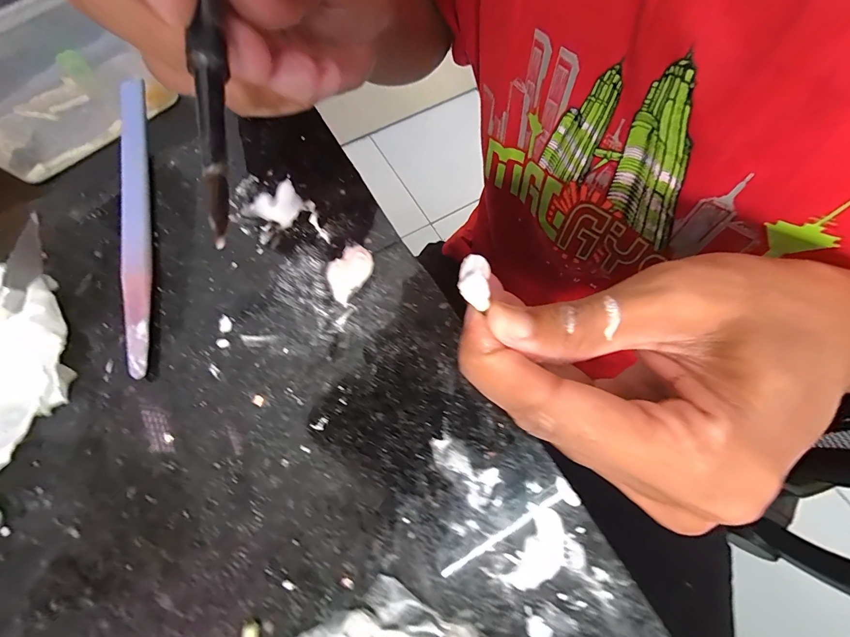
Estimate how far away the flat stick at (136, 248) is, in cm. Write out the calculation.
Opposite edges: (138, 79), (136, 380)
True size ~ 11.4 cm
Apparent size = sqrt((138 - 136)**2 + (380 - 79)**2) = 301 px
Focal length ~ 370 px
Distance from the camera = focal length * true size / apparent size = 370 * 11.4 / 301 = 14.0 cm
